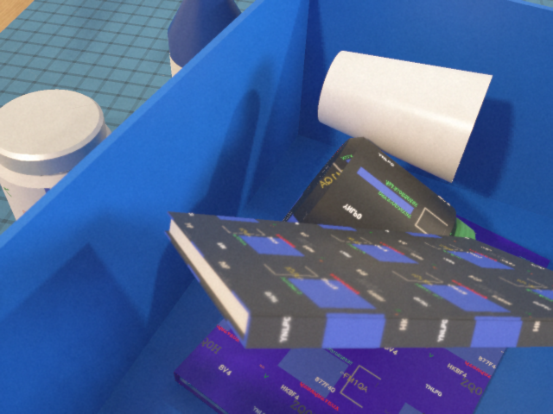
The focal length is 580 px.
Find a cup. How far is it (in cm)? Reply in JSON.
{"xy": [404, 108], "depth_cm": 33.7}
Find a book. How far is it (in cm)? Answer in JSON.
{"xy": [362, 285], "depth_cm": 19.5}
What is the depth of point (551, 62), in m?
0.390
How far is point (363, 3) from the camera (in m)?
0.421
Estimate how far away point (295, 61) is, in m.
0.459
